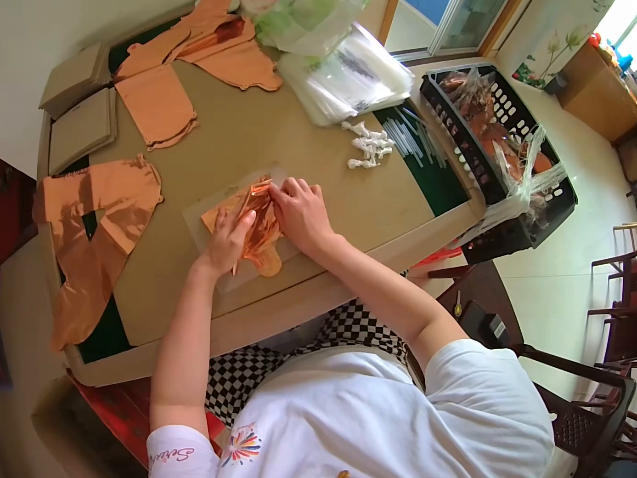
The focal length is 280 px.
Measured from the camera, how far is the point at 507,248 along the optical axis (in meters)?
0.544

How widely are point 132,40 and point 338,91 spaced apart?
61.0cm

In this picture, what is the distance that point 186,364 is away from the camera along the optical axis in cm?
31.0

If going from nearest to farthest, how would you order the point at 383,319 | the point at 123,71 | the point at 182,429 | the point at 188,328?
1. the point at 182,429
2. the point at 188,328
3. the point at 383,319
4. the point at 123,71

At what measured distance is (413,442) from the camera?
0.198m

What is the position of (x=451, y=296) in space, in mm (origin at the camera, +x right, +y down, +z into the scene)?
(425, 178, 813)

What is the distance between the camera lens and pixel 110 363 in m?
0.371

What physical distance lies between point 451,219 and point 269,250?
34.4cm

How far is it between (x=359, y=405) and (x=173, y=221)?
1.318ft

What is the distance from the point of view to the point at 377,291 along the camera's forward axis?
0.395 metres

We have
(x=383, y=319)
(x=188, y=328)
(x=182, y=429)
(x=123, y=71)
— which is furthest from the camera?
(x=123, y=71)

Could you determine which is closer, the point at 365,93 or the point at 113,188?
the point at 113,188

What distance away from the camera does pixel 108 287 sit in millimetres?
398

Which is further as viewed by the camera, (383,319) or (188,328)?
(383,319)

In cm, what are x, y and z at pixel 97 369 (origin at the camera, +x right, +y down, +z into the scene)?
(-40.5, 25.1, 36.5)

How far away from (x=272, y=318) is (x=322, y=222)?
0.175 m

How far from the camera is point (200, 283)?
344 mm

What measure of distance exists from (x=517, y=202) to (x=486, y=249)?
0.209 m

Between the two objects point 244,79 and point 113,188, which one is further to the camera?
point 244,79

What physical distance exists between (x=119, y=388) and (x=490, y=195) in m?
0.995

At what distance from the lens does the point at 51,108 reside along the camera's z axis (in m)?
0.422

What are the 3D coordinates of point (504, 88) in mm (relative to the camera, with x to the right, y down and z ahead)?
(551, -420, 592)

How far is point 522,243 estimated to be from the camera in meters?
0.487
